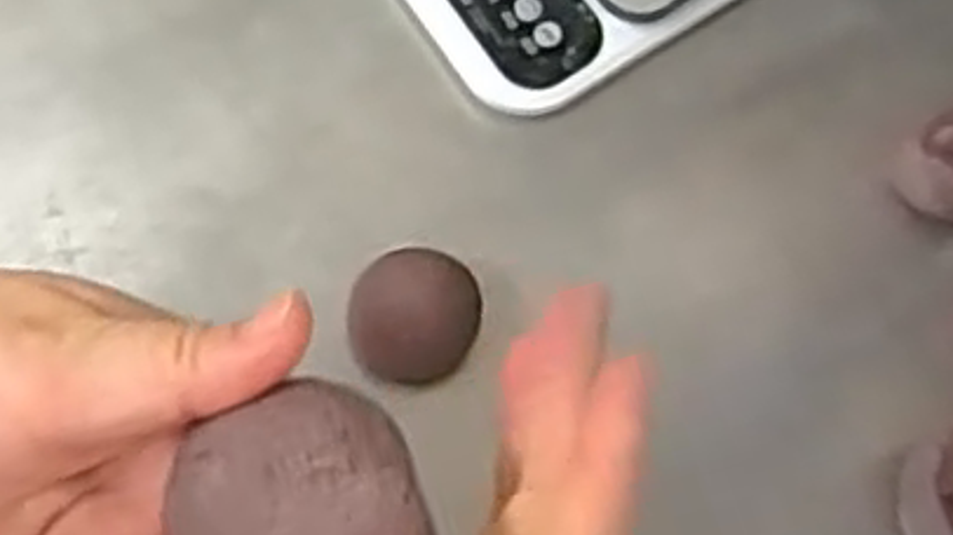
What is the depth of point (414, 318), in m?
0.57
